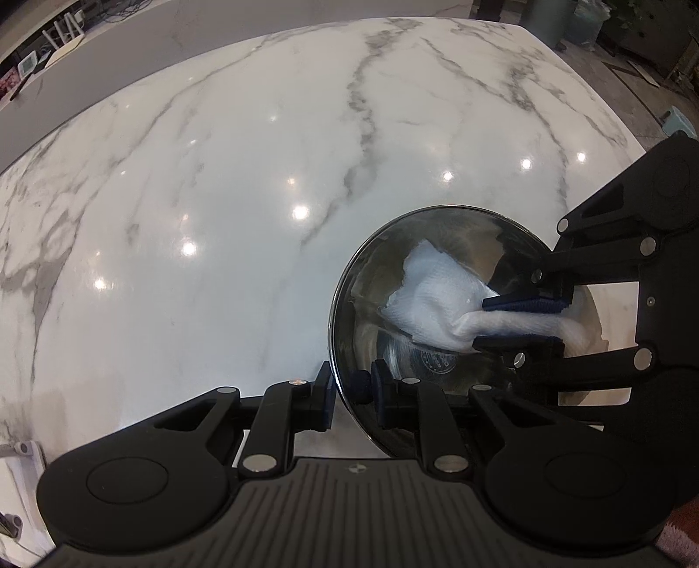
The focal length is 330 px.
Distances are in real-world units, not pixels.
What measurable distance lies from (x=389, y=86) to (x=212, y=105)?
192 mm

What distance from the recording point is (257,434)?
0.235 ft

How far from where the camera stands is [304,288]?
221 millimetres

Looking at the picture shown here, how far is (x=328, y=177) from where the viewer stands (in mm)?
253

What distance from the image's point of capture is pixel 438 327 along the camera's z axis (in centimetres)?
17.0

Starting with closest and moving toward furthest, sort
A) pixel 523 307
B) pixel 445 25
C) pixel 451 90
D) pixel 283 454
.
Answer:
pixel 283 454, pixel 523 307, pixel 451 90, pixel 445 25

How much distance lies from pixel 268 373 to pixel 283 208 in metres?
0.124

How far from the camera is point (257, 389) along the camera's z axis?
19.7cm

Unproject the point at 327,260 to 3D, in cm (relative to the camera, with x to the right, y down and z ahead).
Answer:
(-2.0, -2.2, 22.9)

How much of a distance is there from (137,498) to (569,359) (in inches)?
5.31

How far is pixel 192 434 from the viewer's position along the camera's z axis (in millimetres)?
66

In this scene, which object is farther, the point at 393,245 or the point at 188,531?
the point at 393,245

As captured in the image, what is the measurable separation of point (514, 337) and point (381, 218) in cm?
13.7

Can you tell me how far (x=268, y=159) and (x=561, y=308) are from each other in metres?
0.245

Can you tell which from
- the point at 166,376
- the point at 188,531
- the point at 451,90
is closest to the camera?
the point at 188,531

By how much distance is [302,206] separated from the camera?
0.243 metres

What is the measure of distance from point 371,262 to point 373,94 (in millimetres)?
231

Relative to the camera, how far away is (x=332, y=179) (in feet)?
0.827

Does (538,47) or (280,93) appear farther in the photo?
(538,47)

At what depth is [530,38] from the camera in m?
0.393

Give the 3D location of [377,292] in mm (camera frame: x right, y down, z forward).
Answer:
(11, 1, 165)

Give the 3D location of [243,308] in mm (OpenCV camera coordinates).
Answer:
(-77, 12, 215)

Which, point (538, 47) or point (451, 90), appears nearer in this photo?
point (451, 90)
